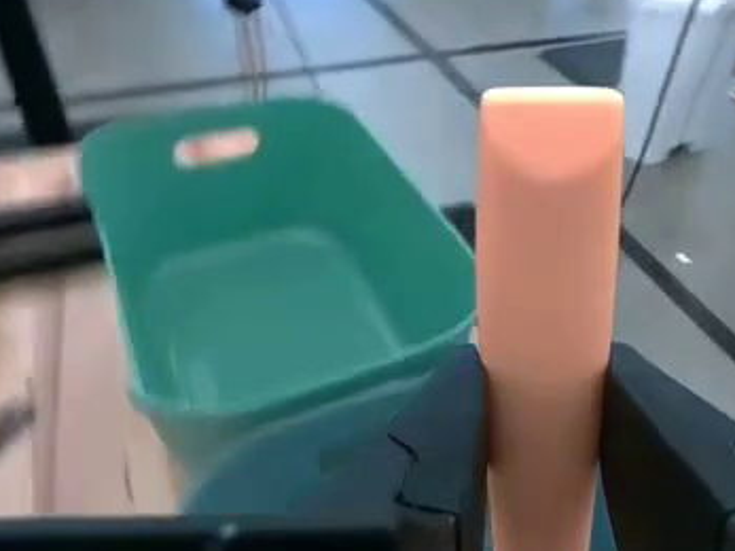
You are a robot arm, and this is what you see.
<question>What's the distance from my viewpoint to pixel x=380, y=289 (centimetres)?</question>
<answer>It's about 51.4 centimetres away.</answer>
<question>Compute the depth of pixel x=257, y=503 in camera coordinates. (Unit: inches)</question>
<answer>Maybe 12.4 inches.</answer>
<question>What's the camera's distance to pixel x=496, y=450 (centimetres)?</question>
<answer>Estimated at 9.8 centimetres.</answer>
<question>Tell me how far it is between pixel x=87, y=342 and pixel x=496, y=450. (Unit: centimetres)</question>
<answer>It comes to 46.1 centimetres.</answer>
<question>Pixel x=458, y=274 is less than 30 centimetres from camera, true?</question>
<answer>no</answer>
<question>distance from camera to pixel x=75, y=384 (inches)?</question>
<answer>Looks like 19.0 inches.</answer>
